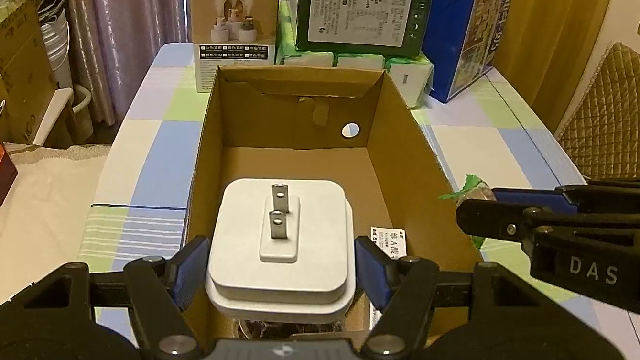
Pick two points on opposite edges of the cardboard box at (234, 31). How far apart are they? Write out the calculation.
Physical size ≈ 13.2 cm
Opposite edges: (191, 31), (276, 31)
Size in the image = 276 - 191 = 85 px
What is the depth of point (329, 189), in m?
0.155
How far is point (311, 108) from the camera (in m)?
0.459
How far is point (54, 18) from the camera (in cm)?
112.5
